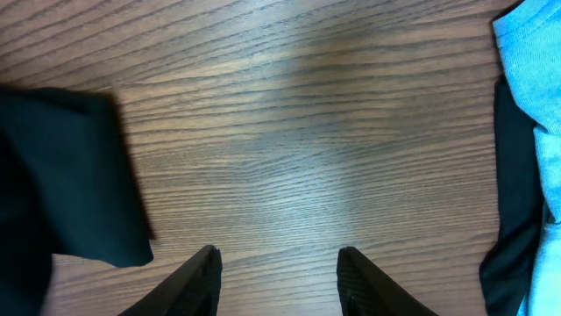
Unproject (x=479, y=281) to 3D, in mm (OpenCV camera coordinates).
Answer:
(175, 109, 246)

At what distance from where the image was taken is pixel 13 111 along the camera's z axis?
204 millimetres

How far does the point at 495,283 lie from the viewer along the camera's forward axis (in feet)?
0.760

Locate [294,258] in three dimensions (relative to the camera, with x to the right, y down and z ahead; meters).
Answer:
(0.015, 0.092, 0.257)

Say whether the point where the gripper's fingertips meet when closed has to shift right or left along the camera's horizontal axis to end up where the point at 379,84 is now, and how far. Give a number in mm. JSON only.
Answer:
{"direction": "right", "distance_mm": 65}

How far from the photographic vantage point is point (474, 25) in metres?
0.159

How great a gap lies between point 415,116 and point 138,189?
0.223 metres

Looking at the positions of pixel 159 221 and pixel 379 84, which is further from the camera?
pixel 159 221

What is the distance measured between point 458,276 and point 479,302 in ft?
0.137

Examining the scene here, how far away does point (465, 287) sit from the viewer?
251 millimetres

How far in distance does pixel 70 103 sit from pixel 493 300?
37.5 centimetres

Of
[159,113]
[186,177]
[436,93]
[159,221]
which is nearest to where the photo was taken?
[436,93]

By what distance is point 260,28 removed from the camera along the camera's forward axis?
172mm

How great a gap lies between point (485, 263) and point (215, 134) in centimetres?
24.4

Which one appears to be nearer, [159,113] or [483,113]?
[483,113]

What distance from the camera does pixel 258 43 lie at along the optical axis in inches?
6.93

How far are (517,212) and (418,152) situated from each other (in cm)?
9.0

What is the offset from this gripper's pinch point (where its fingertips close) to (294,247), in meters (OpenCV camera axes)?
(0.014, 0.046, 0.157)

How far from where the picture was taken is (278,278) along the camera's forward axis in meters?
0.271

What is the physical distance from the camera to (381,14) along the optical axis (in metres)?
0.161

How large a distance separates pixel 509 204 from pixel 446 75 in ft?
0.366

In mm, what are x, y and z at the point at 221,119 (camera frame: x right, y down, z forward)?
(-40, -26, 202)

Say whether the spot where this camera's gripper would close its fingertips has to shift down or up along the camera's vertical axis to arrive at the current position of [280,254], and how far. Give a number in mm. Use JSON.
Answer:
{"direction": "down", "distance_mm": 53}

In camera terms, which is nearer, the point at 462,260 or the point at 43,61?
the point at 43,61

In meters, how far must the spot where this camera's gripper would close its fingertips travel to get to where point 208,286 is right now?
0.024

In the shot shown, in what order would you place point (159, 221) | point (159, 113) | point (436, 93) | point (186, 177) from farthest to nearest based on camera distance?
1. point (159, 221)
2. point (186, 177)
3. point (159, 113)
4. point (436, 93)

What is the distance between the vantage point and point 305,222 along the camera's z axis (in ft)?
0.777
